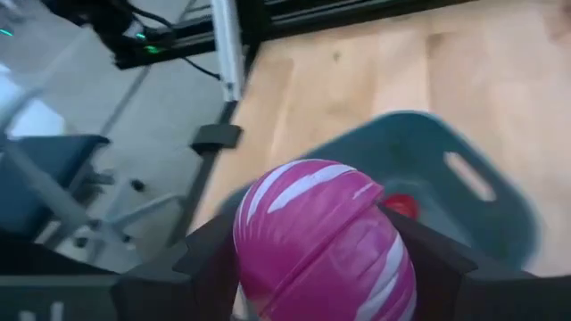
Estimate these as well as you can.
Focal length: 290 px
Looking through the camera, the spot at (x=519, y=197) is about 5.1 inches away.
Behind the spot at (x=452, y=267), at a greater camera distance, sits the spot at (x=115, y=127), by 72.6 inches.
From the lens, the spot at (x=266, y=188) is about 3.4 inches away.
